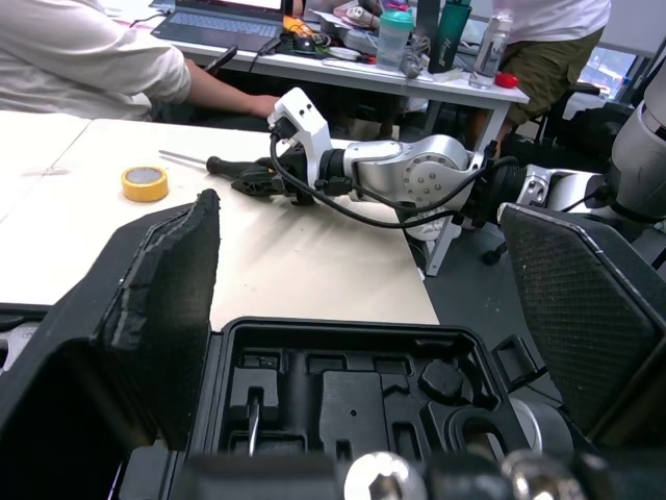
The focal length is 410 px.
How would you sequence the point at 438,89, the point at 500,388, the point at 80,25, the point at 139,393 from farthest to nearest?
the point at 438,89
the point at 80,25
the point at 500,388
the point at 139,393

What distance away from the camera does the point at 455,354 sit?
31.0 centimetres

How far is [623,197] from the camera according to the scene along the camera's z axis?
316 millimetres

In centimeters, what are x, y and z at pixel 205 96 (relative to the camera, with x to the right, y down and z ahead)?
(-28.0, -33.4, 89.3)

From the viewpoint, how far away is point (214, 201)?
9.6 centimetres

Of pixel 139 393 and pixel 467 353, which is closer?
pixel 139 393

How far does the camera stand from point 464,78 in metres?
1.135

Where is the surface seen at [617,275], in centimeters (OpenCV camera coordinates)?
(4.4, 0.4, 6.3)

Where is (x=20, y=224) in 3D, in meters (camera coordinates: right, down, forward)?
(-0.311, -0.024, 0.403)

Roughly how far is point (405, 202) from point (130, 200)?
307mm

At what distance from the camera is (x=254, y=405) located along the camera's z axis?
0.249 metres

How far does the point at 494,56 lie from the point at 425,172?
897mm

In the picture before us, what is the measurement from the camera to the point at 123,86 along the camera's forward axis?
31.08 inches

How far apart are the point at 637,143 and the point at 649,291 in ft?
1.003

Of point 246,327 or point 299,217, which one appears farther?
point 299,217

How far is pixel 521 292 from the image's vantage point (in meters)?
0.093

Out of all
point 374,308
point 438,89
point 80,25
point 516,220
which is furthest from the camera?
point 438,89

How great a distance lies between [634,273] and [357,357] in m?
0.245

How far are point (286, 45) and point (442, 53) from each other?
41.1 centimetres

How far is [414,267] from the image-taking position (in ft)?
1.399

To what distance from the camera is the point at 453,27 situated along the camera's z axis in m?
1.041

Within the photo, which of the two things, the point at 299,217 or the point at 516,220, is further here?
the point at 299,217

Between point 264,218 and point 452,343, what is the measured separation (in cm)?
25.5
